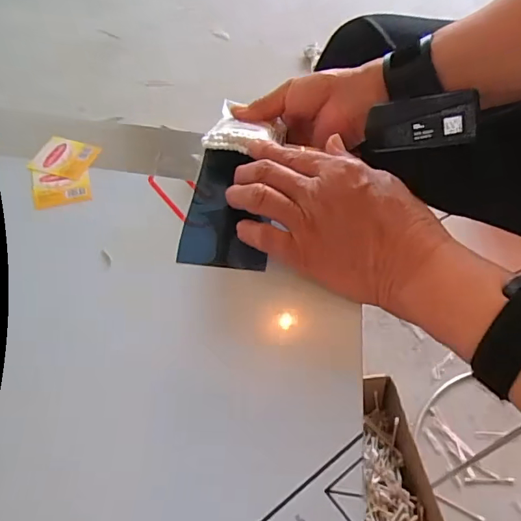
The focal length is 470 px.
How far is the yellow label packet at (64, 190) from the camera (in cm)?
34.4
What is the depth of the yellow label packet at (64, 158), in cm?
36.4
